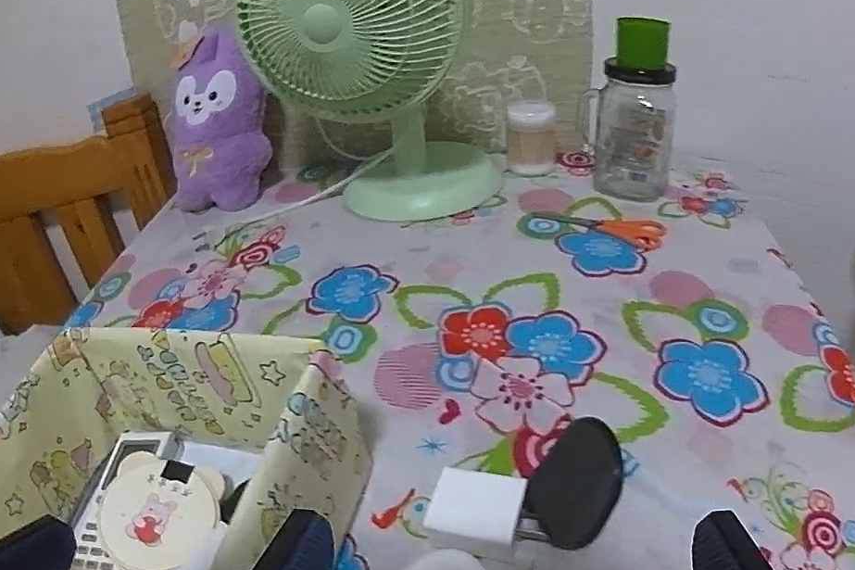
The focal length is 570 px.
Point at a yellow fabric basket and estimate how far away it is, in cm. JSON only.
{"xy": [322, 449], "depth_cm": 25.6}
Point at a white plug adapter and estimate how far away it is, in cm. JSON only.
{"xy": [475, 510], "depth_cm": 28.2}
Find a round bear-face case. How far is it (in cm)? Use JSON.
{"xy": [155, 507], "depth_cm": 26.5}
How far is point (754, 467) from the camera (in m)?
0.324
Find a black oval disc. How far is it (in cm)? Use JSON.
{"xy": [579, 497], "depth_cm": 28.9}
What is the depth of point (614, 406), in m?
0.364
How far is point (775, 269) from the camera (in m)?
0.483
